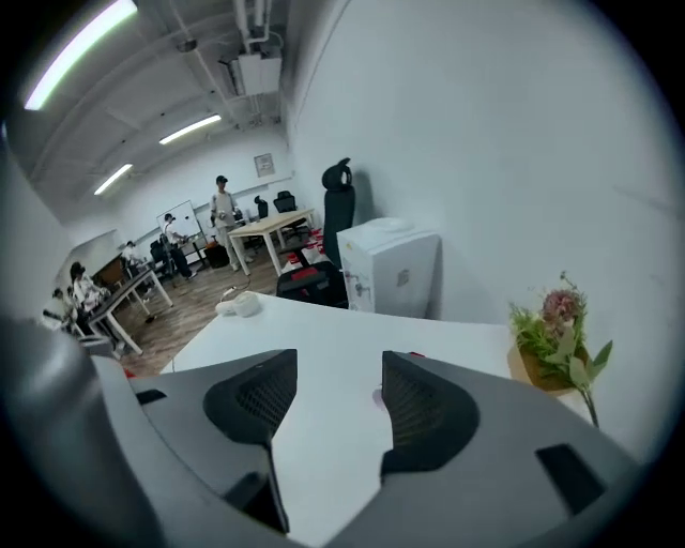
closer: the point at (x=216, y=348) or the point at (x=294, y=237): the point at (x=216, y=348)
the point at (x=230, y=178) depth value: 3.38 m
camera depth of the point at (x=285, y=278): 1.22 m
